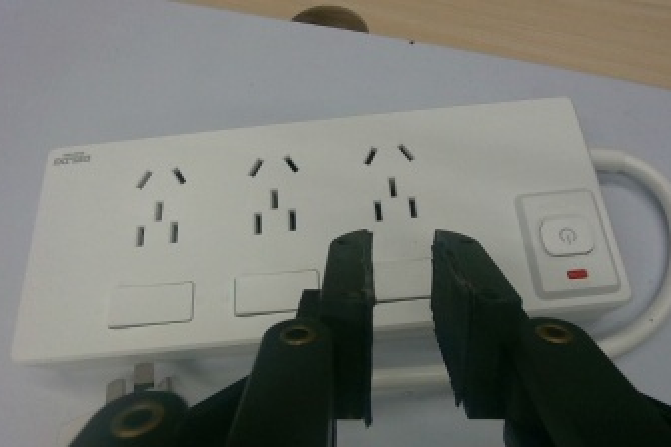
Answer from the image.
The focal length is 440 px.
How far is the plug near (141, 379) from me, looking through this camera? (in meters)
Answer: 0.151 m
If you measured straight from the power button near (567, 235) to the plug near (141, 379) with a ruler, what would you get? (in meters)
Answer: 0.157 m
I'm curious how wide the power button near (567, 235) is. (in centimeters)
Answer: 1.8 cm
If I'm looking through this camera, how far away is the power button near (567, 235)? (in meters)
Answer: 0.152 m
